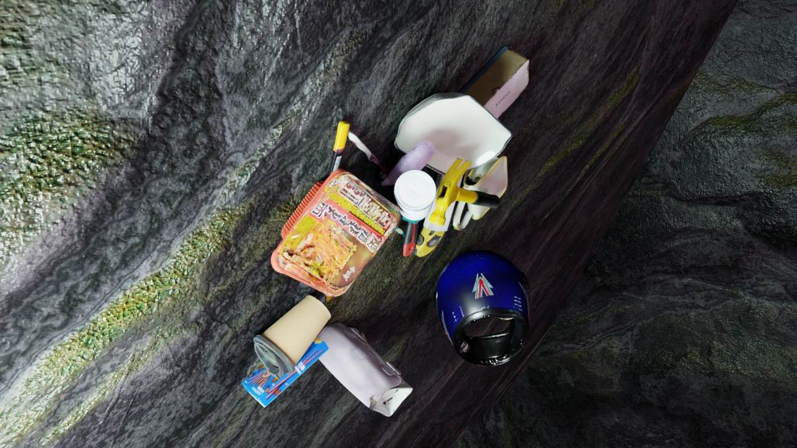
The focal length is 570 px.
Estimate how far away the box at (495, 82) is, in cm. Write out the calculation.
Edges: (523, 56), (479, 104)
True size parallel to the image plane ≈ 12.6 cm
Apparent size = √((523 - 479)² + (104 - 56)²) = 65 px
Depth = focal length × true size / apparent size = 570 × 12.6 / 65 = 110.5 cm
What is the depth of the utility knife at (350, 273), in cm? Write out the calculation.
Edges: (366, 248), (325, 302)
True size parallel to the image plane ≈ 13.1 cm
Apparent size = √((366 - 325)² + (302 - 248)²) = 68 px
Depth = focal length × true size / apparent size = 570 × 13.1 / 68 = 109.8 cm
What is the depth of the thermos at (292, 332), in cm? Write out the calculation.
Edges: (262, 362), (328, 310)
True size parallel to the image plane ≈ 15.4 cm
Apparent size = √((328 - 262)² + (362 - 310)²) = 84 px
Depth = focal length × true size / apparent size = 570 × 15.4 / 84 = 104.5 cm
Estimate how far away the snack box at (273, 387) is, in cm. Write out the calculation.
Edges: (254, 398), (319, 339)
True size parallel to the image plane ≈ 16.6 cm
Apparent size = √((319 - 254)² + (398 - 339)²) = 88 px
Depth = focal length × true size / apparent size = 570 × 16.6 / 88 = 107.5 cm
